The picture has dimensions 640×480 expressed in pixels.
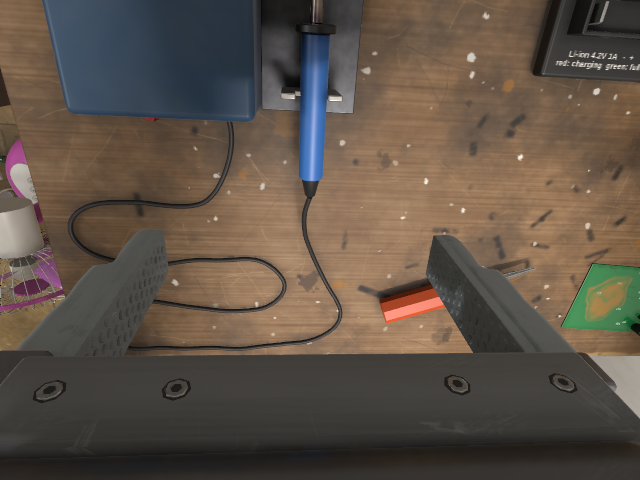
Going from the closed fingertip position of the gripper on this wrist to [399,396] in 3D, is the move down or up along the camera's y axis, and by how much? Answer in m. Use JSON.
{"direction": "down", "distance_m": 0.022}

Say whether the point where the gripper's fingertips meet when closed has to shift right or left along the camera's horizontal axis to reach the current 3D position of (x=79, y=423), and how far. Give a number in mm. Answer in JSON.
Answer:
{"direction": "left", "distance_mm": 30}

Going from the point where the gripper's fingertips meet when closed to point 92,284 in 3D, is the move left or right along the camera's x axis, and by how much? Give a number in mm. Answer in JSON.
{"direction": "left", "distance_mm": 60}

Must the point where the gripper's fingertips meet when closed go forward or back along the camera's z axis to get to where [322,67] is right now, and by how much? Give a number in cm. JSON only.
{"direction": "forward", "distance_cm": 7.9}

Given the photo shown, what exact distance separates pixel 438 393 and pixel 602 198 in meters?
0.37

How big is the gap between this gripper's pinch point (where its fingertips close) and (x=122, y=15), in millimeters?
163

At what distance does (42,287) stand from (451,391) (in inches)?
37.72

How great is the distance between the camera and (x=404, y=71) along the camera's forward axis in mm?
292

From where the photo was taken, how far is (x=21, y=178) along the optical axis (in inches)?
39.05

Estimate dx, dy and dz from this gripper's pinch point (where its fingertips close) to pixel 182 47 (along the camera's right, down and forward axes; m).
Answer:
(-0.068, -0.112, 0.049)

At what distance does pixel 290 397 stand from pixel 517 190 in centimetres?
33.7

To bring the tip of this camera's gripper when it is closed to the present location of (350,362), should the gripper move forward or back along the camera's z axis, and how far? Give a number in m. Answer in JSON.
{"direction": "back", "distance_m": 0.089}

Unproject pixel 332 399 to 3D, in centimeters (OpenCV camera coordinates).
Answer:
(0.2, 2.8, 6.7)

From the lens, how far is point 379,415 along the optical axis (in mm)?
64

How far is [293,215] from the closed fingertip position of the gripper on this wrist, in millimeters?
177

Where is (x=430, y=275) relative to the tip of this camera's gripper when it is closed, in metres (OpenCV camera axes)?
(0.055, 0.010, 0.002)

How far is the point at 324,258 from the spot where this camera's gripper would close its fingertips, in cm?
19.6

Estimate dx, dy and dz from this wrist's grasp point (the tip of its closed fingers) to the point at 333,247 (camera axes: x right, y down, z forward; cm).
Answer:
(2.0, 0.1, 19.1)

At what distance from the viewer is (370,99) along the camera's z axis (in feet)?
0.98

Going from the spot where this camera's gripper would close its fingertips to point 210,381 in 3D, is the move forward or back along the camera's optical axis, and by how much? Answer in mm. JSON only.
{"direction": "back", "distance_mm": 95}
